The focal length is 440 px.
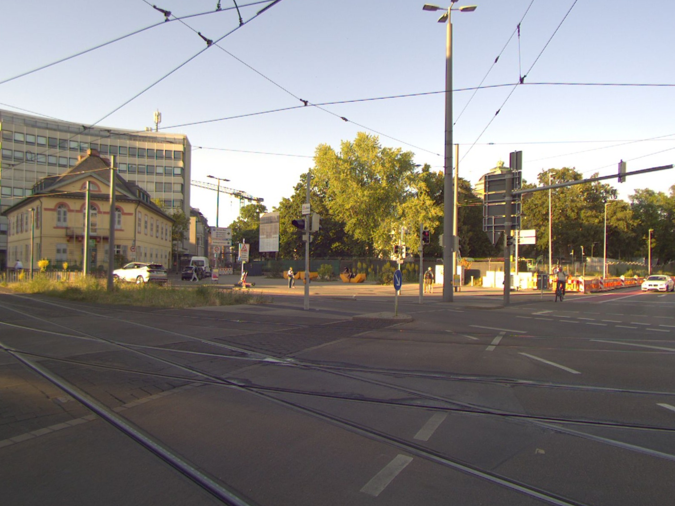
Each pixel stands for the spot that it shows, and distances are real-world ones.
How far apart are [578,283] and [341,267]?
2750 centimetres

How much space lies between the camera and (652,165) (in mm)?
18275

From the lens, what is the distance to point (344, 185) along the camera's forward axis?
65.5 m

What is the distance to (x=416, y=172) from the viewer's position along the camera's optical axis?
218ft

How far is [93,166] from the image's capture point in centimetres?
5282

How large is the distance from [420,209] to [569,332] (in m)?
50.9

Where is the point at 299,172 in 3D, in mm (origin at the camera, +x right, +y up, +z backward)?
(-6700, 13439, -75995)

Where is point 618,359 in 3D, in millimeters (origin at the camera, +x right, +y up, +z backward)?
(4587, -1679, -7472)

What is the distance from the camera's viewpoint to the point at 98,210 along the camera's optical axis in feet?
162

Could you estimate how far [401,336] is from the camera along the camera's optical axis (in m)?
9.52

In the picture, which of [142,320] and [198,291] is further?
[198,291]

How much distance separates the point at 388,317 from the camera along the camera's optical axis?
12.2 metres

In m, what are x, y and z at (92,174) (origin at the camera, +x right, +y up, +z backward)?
(-28.19, 8.71, -48.89)

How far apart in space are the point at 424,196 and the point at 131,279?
43438 mm

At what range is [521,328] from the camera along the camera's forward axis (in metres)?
11.0

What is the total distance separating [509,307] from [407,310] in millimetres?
4697

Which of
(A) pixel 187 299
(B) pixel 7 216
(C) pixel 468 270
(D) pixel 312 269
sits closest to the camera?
(A) pixel 187 299

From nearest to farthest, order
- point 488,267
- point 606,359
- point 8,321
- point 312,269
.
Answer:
point 606,359 < point 8,321 < point 488,267 < point 312,269

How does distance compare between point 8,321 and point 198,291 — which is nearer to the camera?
point 8,321

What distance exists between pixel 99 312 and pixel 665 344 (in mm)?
14099

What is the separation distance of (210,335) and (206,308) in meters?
5.03

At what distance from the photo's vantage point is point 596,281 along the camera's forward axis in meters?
40.9

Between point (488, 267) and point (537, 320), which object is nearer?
point (537, 320)
